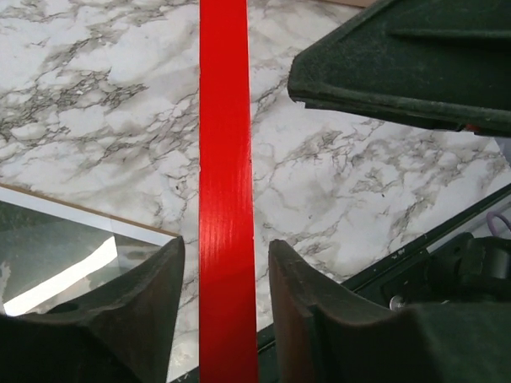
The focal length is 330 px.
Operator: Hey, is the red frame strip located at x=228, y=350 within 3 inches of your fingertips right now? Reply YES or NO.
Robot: YES
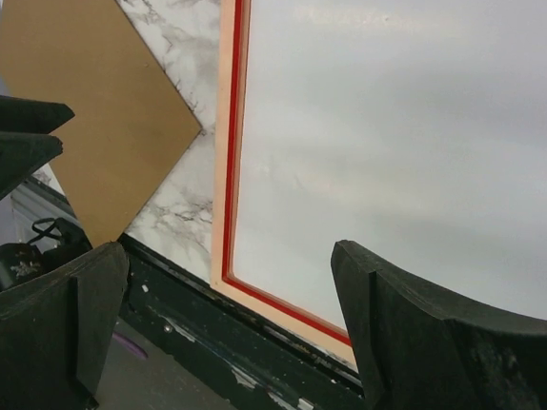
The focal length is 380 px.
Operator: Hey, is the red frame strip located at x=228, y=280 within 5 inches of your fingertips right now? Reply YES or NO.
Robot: NO
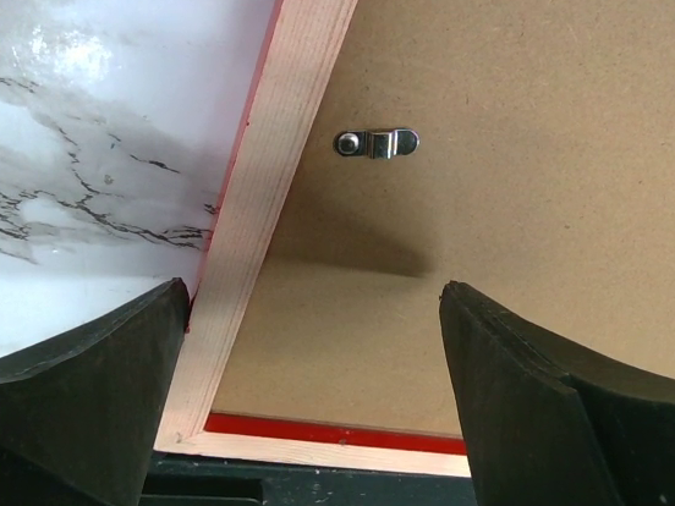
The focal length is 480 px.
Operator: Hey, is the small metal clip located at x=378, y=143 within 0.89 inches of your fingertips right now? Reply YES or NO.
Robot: NO
